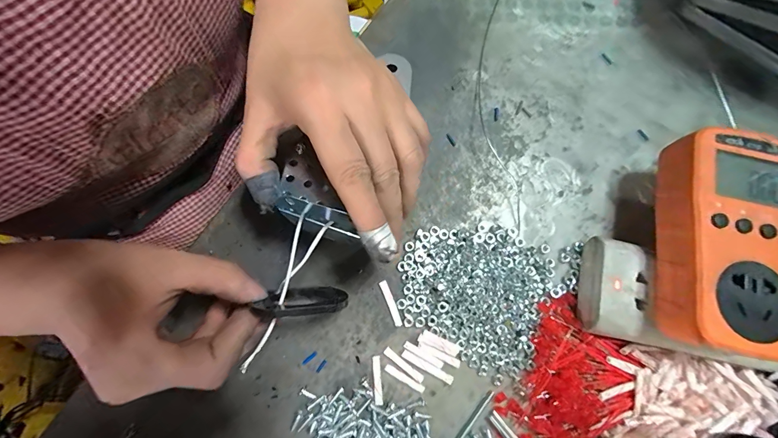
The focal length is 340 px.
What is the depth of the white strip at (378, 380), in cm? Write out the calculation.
Edges: (375, 355), (379, 405)
Actual size ≈ 3.4 cm
Size in the image = √((379 - 375)² + (405 - 355)²) = 50 px
Distance from the camera = focal length · actual size / size in the image = 340 · 3.4 / 50 = 23.1 cm
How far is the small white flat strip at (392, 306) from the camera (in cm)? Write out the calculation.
Edges: (381, 281), (400, 326)
Actual size ≈ 3.4 cm
Size in the image = √((400 - 381)² + (326 - 281)²) = 49 px
Distance from the camera = focal length · actual size / size in the image = 340 · 3.4 / 49 = 23.6 cm
